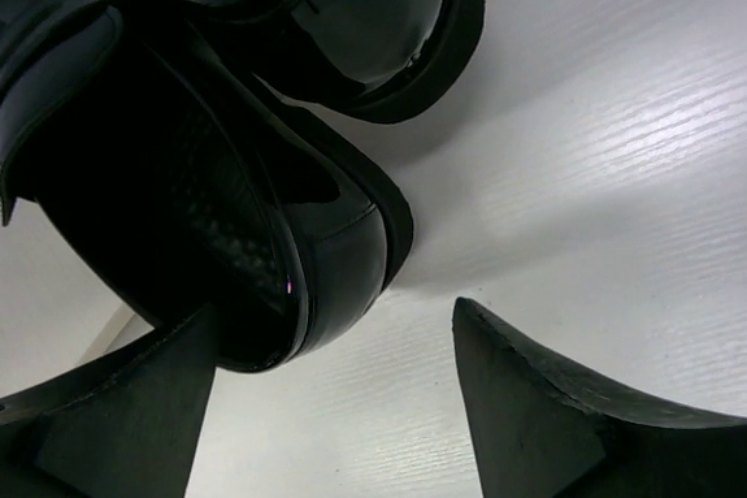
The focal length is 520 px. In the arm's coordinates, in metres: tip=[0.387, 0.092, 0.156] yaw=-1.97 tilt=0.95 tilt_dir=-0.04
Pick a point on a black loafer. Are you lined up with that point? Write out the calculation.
Black loafer: at (360, 22)
Spot straight below the gripper: (454, 281)
Gap right in the picture ≈ 0.016 m (as if seen from straight overhead; perspective puts the point's pixel left of the landing spot)
Gap up in the picture ≈ 0.076 m
Picture right, in the arm's axes = (cos(yaw), sin(yaw)) = (cos(-1.97), sin(-1.97)) = (-0.389, -0.921)
Picture up, in the arm's axes = (-sin(yaw), cos(yaw)) = (0.921, -0.389)
Move = gap right × picture right + gap up × picture up = 0.016 × (-0.389, -0.921) + 0.076 × (0.921, -0.389) = (0.064, -0.044) m
New position = tip + move = (0.387, 0.092) + (0.064, -0.044) = (0.451, 0.048) m
Distance to move = √(0.064² + (-0.044)²) = 0.078 m
Lined up (within 0.02 m)? 0.078 ≥ 0.02, so no
